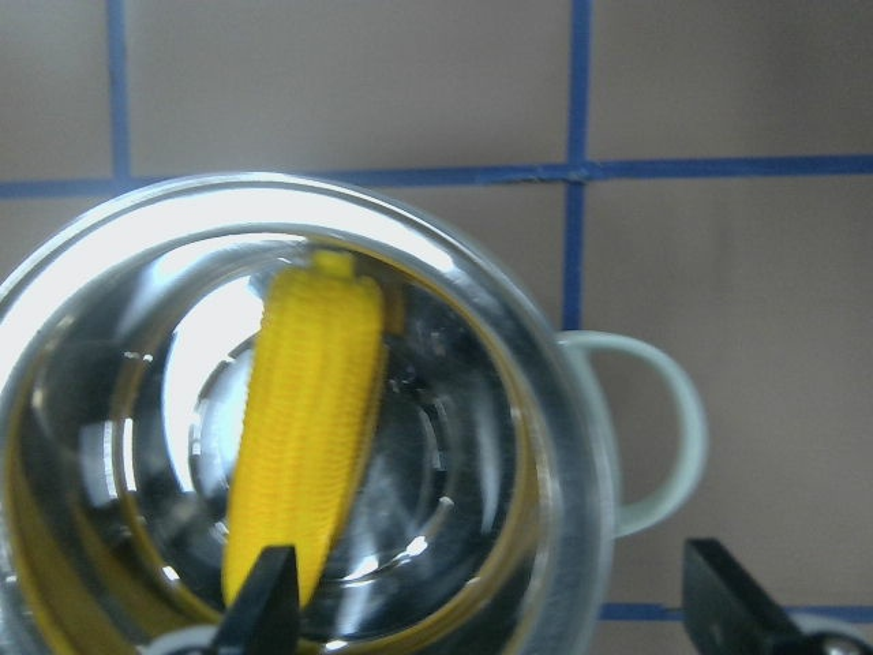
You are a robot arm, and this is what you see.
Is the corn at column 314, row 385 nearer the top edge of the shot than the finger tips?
yes
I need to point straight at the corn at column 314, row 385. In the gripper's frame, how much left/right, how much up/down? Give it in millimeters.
left: 63 millimeters, up: 26 millimeters
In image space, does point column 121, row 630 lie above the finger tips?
no
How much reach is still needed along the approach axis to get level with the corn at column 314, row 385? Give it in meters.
about 0.095 meters
